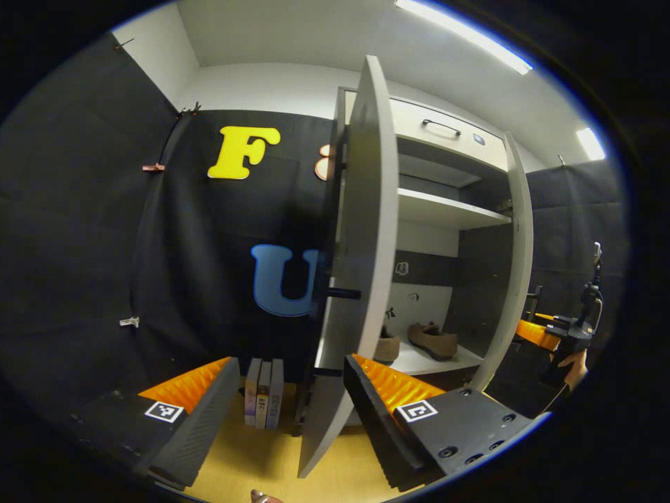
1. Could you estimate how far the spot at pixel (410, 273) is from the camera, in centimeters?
73.6
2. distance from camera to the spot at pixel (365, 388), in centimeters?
9.5
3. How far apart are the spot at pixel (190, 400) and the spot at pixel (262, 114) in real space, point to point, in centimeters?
128.4
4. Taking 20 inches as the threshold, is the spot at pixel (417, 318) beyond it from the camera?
Yes.
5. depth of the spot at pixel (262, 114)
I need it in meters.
0.929
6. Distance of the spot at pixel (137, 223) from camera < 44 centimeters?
No.
